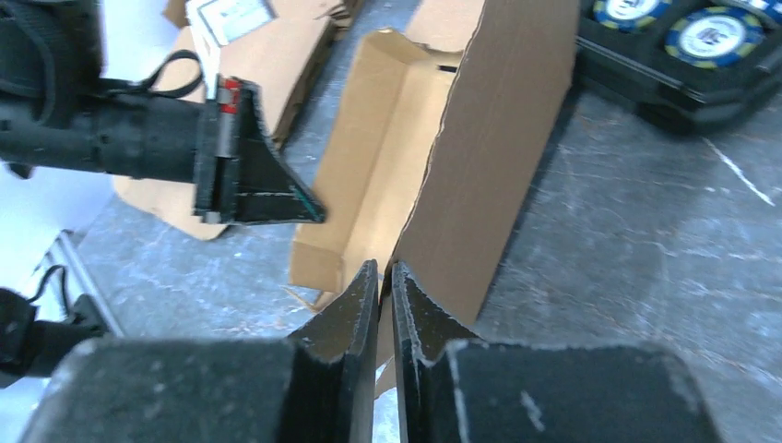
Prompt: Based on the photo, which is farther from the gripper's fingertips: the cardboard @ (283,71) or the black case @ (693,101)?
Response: The cardboard.

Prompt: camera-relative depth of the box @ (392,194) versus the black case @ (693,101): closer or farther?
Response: Farther.

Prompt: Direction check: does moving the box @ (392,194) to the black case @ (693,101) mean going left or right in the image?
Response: Right.

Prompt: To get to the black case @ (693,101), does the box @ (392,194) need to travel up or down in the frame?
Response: Up.

